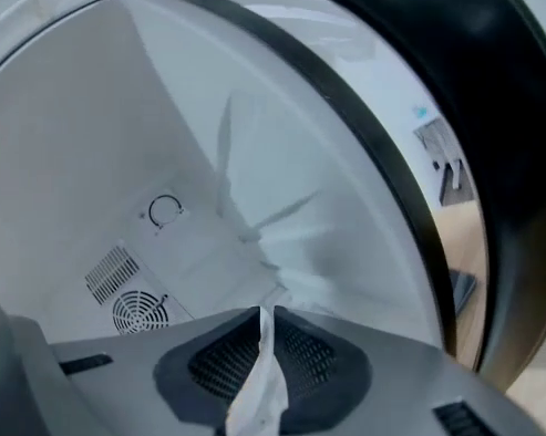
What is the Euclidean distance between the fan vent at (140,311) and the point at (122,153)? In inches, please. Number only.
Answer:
7.6
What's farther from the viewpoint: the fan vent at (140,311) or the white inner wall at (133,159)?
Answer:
fan vent
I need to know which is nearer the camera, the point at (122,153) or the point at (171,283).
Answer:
point at (122,153)
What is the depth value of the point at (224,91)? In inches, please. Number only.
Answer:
1.9
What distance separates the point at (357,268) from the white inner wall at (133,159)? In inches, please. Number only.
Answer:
8.3
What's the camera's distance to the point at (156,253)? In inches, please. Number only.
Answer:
7.4
